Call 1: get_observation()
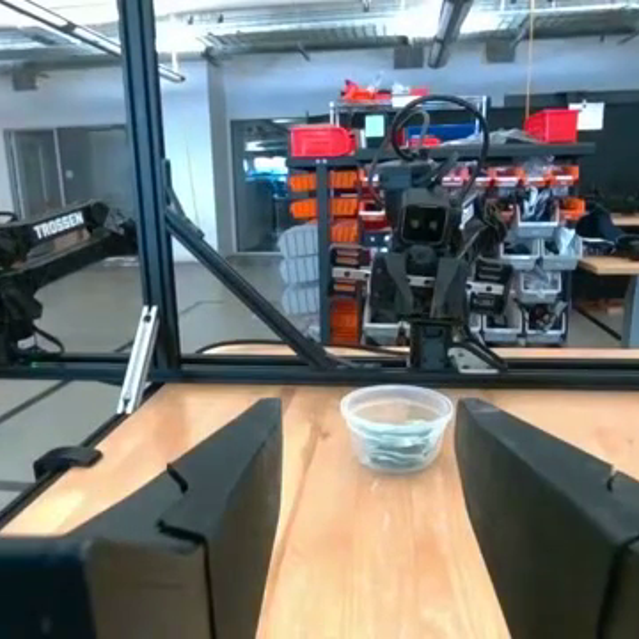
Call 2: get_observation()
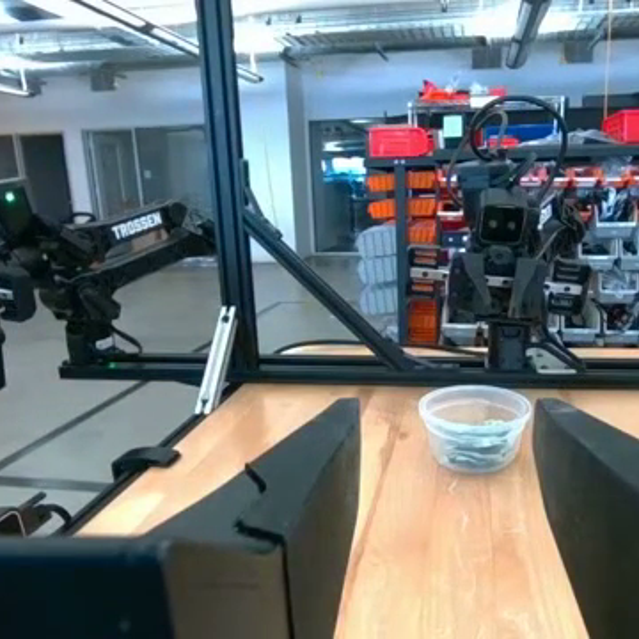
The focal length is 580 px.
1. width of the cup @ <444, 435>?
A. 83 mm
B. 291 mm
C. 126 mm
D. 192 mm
A
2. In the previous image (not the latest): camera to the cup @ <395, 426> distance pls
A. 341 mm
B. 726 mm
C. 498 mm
C
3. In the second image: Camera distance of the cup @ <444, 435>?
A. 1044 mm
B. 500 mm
B
